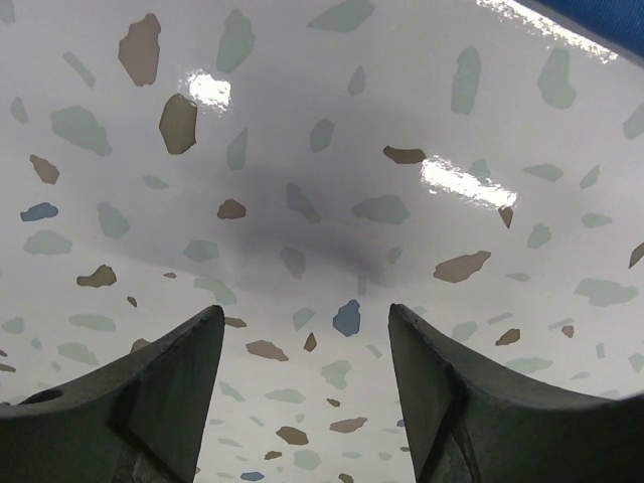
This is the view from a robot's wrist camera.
measured depth of the surface at (516, 221): 14.3 cm
the surface at (595, 57) observed depth: 11.2 cm
range to the surface at (238, 172): 13.6 cm
the surface at (93, 349)/the surface at (98, 161) farther from lens: the surface at (93, 349)
depth of the surface at (167, 169): 13.6 cm
real distance the surface at (595, 57) to the surface at (167, 169): 13.8 cm
range to the surface at (186, 454): 10.6 cm
the surface at (238, 172) to the surface at (93, 349) dist: 12.6 cm
